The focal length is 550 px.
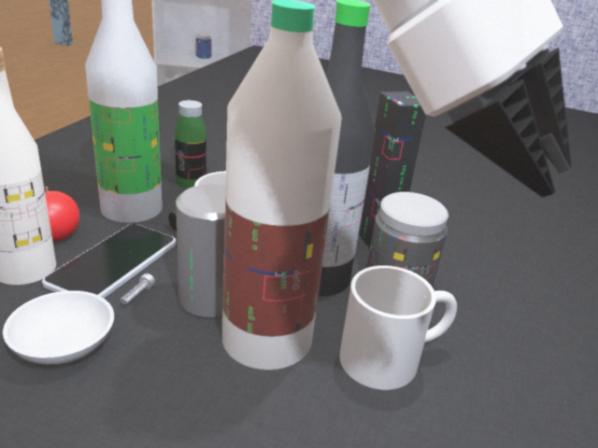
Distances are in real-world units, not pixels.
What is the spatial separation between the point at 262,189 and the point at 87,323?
0.241 meters

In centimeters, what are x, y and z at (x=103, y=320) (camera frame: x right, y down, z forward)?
(-18.3, 9.1, 53.2)

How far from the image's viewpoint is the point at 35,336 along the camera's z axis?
51.9 centimetres

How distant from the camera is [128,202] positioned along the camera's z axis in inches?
27.36

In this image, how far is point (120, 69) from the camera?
615 mm

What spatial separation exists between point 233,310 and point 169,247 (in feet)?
0.649

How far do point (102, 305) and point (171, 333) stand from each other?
69 mm

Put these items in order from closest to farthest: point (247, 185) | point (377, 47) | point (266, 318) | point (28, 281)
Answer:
1. point (247, 185)
2. point (266, 318)
3. point (28, 281)
4. point (377, 47)

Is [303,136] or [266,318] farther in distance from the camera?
[266,318]

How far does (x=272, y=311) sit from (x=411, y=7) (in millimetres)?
304

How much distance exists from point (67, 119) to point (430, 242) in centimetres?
236.5

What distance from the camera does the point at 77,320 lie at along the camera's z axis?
0.541 meters

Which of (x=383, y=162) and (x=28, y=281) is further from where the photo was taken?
(x=383, y=162)

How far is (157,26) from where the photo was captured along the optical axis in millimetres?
2353

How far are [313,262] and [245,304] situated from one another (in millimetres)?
70

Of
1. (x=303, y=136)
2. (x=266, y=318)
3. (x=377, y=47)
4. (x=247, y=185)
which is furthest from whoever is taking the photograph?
(x=377, y=47)

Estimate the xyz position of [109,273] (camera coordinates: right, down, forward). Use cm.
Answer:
(-20.1, 5.2, 60.4)

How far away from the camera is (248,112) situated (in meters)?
0.401

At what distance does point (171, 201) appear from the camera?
0.766 m

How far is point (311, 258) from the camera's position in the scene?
0.464 meters

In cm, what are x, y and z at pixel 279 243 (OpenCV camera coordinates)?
(-1.5, 1.5, 44.1)

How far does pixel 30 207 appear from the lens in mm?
557
